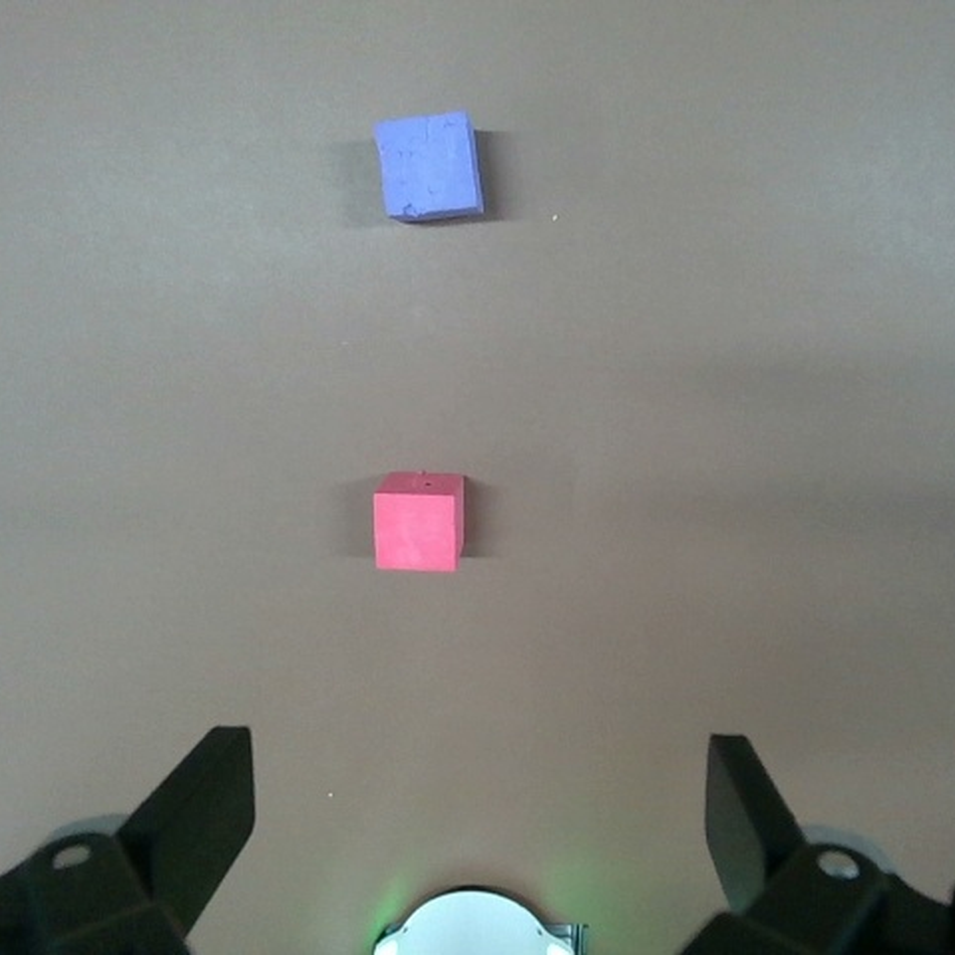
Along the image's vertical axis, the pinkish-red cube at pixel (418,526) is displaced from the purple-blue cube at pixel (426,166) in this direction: down.
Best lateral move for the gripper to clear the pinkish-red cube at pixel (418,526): right.
